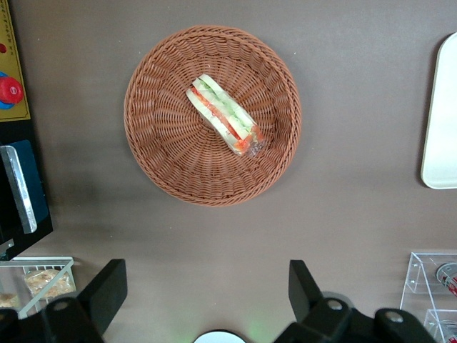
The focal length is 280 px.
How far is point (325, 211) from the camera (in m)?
0.548
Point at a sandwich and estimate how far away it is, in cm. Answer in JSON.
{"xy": [225, 116], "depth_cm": 40.3}
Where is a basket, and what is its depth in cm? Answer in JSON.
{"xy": [153, 153], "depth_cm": 50.3}
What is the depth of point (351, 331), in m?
0.097
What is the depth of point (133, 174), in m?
0.549
